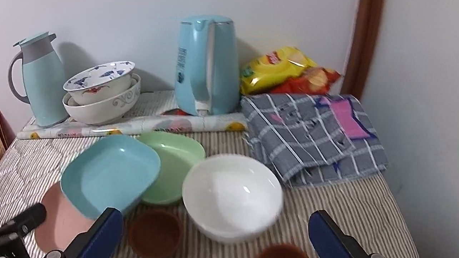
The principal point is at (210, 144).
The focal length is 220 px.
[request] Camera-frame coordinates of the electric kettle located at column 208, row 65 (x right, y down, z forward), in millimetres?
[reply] -14, -138, 348
